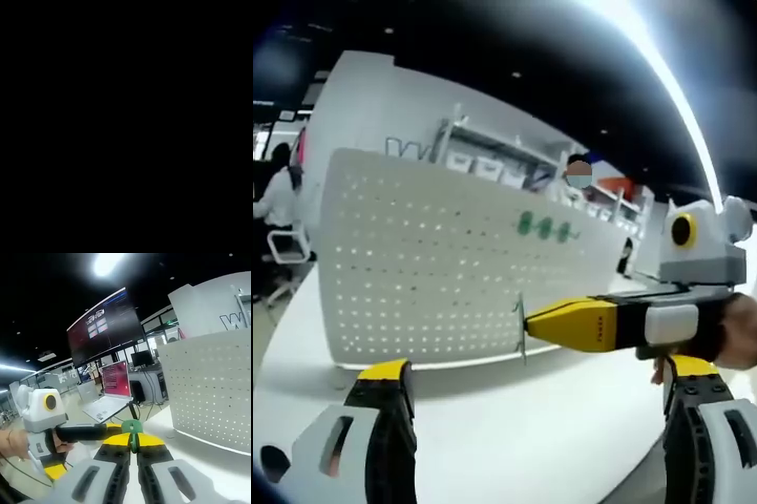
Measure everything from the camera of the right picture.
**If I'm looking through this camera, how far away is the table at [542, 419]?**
319 mm

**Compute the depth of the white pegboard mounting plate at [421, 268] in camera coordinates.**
338 mm

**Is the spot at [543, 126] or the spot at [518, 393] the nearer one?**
the spot at [518, 393]

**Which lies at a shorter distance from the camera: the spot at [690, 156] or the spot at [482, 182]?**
the spot at [482, 182]

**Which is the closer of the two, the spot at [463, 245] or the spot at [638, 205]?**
the spot at [463, 245]

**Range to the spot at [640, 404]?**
355 mm

